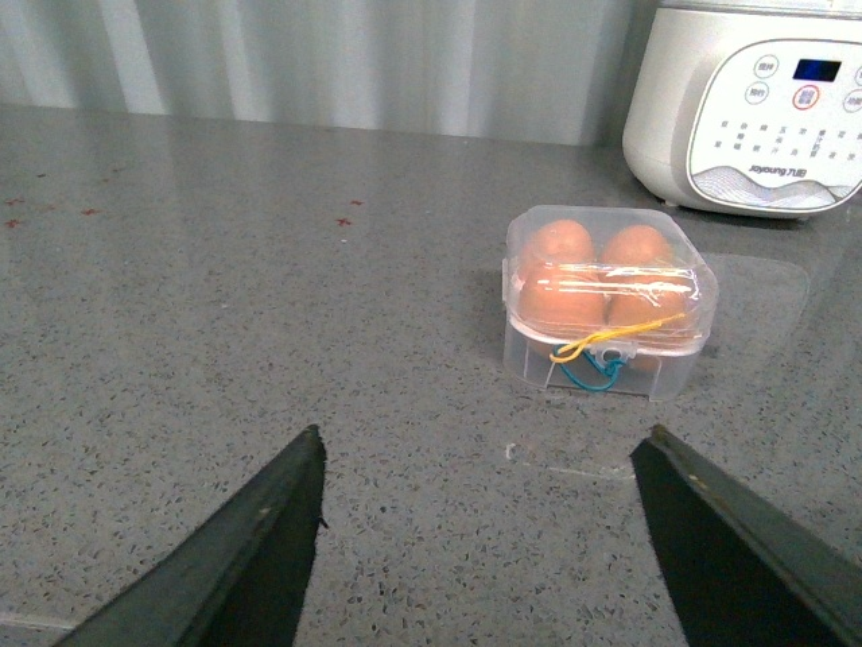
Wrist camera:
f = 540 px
[request] the egg @ (560, 303) how wide
A. 8.3 cm
B. 4.1 cm
[reply] B
